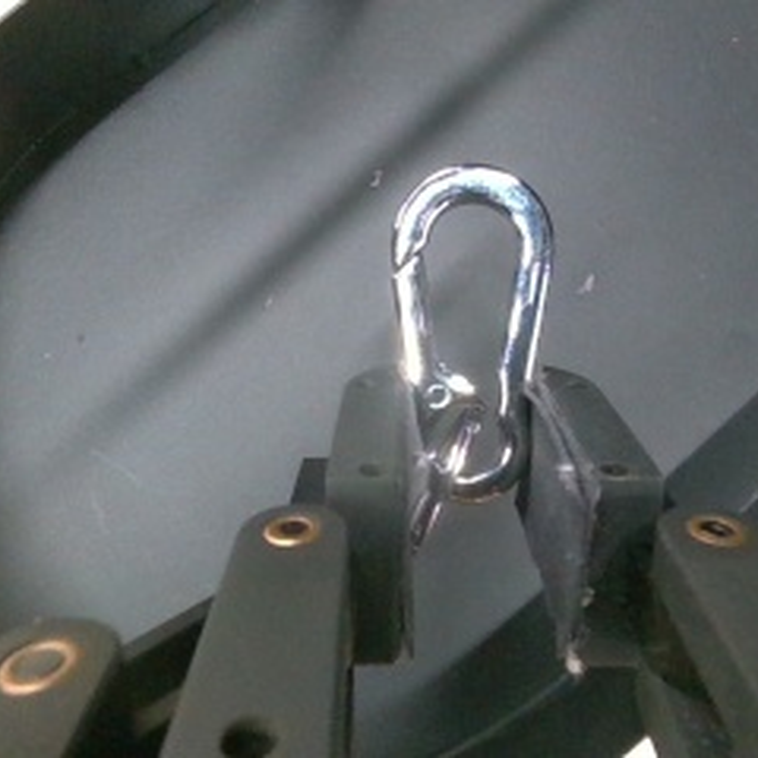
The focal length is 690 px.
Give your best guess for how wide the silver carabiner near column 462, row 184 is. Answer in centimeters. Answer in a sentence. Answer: The estimated width of the silver carabiner near column 462, row 184 is 2.0 centimeters.
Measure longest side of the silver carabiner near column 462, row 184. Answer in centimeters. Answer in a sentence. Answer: Lengthwise, the silver carabiner near column 462, row 184 comes in at around 4.7 centimeters.
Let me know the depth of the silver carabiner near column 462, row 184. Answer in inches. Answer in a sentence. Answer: Seen from the camera, the silver carabiner near column 462, row 184 lies at a depth of 3.8 inches.
